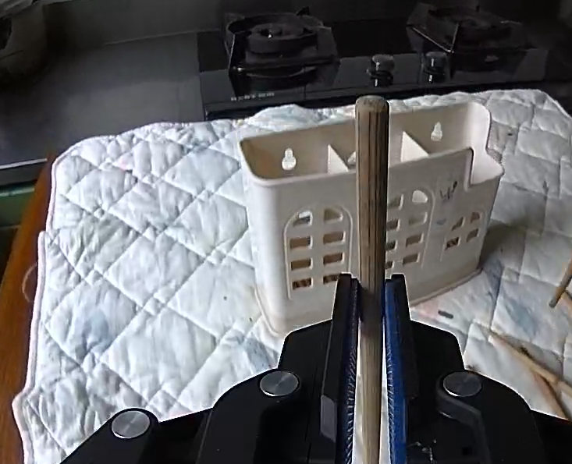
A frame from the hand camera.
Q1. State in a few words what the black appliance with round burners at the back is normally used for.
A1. Cooking food over heat

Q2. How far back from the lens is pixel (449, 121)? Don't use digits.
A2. thirty-six centimetres

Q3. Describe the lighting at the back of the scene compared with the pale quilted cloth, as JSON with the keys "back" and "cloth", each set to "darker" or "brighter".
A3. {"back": "darker", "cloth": "brighter"}

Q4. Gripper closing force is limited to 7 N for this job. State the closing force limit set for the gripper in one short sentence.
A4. The gripper's closing force is limited to 7 N.

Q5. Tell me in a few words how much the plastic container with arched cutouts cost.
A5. Can't tell from the photo

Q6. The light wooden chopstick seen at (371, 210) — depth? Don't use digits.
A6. eleven centimetres

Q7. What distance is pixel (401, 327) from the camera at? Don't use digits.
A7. ten centimetres

